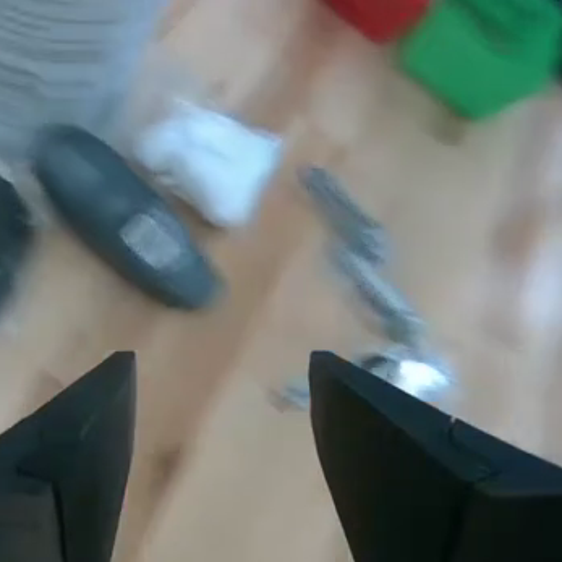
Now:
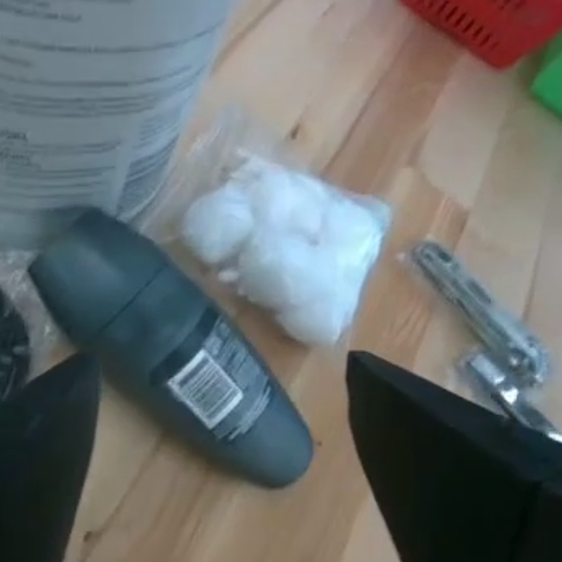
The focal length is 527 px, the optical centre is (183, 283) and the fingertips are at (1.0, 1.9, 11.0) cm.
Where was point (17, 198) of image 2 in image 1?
[26, 118]
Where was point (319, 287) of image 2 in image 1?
[228, 188]
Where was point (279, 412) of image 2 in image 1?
[197, 261]
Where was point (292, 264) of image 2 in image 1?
[210, 173]
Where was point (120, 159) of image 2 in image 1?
[96, 94]
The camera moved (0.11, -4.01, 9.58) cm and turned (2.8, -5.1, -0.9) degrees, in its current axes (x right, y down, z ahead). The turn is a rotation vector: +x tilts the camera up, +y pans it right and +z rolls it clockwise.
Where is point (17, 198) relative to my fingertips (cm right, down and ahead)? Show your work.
Same point in image 1: (26, 118)
Lens distortion: small
With the camera's turn undone = (26, 118) rotated by (-2.8, 5.1, 0.9) degrees = (80, 147)
Parallax in x = 80 - 17 = 63 px
Pixels from centre = 80 - 183 = -103 px
Depth = (focal length * move right - pixels from centre * move ahead) / parallax = (527 * 0.11 - (-103) * 9.58) / 63 = (57.97 - (-986.74)) / 63 = 1044.71 / 63 = 16.6 cm
Right of the camera = (x - centre x) * depth / focal length = (17 - 183) * 16.6 / 527 = -5.2 cm
Down from the camera = (y - centre y) * depth / focal length = (198 - 283) * 16.6 / 527 = -2.7 cm
Offset = (right, down, depth) - fingertips = (-5.2, -2.7, 16.6) - (1.0, 1.9, 11.0) = (-6.2, -4.6, 5.6) cm
Between the fingers? no
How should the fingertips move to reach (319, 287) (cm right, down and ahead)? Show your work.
Same point in image 1: (228, 188)
Lens distortion: small
With the camera's turn undone = (228, 188) rotated by (-2.8, 5.1, 0.9) degrees = (277, 215)
Parallax in y = 215 - 287 = -72 px
Pixels from centre = 215 - 283 = -68 px
Depth = (focal length * move down - pixels from centre * move ahead) / parallax = (527 * (-4.01) - (-68) * 9.58) / (-72) = (-2113.27 - (-651.44)) / (-72) = -1461.83 / (-72) = 20.3 cm
Right of the camera = (x - centre x) * depth / focal length = (319 - 183) * 20.3 / 527 = 5.2 cm
Down from the camera = (y - centre y) * depth / focal length = (287 - 283) * 20.3 / 527 = 0.2 cm
Offset = (right, down, depth) - fingertips = (5.2, 0.2, 20.3) - (1.0, 1.9, 11.0) = (4.2, -1.7, 9.3) cm
Between the fingers? no
